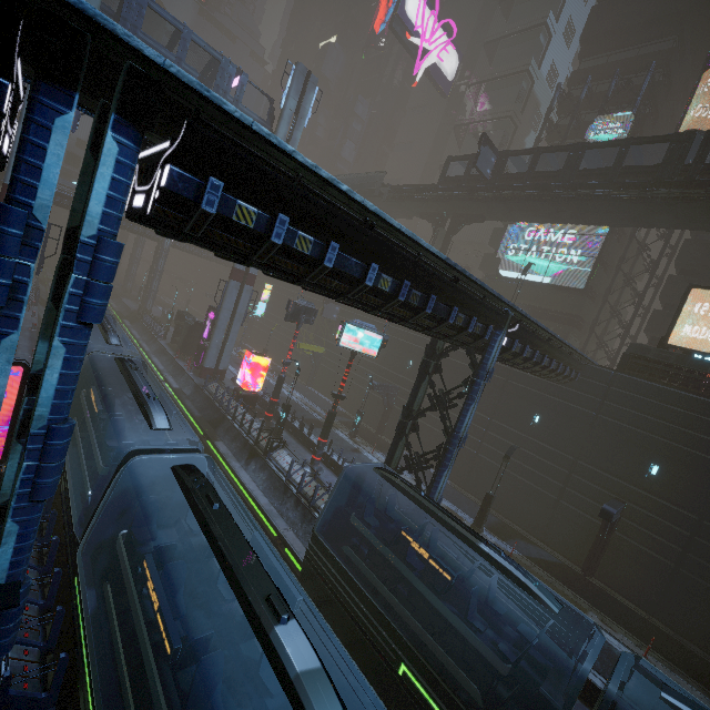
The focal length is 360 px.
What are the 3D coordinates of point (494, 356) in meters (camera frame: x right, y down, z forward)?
(5.68, 0.07, 14.49)

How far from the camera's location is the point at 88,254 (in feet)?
16.9

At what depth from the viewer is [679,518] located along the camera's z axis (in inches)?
745

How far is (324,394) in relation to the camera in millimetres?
40719

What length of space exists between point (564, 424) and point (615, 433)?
2.81 metres

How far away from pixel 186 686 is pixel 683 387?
2579 centimetres

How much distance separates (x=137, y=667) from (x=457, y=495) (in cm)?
2283

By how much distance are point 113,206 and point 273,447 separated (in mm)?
18363

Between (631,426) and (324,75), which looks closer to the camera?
(631,426)

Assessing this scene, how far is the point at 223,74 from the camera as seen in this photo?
26.2 m

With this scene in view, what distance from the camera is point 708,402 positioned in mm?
18906

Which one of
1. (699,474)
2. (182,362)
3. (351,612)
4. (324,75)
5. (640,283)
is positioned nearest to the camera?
(351,612)

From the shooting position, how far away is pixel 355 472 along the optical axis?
43.0 ft

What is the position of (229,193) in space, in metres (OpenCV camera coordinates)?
(-2.19, -2.81, 6.19)

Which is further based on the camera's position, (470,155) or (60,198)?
(60,198)

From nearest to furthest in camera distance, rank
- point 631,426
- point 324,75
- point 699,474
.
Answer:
point 699,474
point 631,426
point 324,75

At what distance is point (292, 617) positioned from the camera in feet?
17.7

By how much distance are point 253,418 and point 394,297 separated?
1652 cm

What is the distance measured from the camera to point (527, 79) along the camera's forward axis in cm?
4775

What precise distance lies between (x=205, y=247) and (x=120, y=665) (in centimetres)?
792

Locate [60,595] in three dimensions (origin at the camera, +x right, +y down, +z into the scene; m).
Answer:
(-8.51, 6.94, 10.26)

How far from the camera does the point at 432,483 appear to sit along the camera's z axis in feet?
48.7
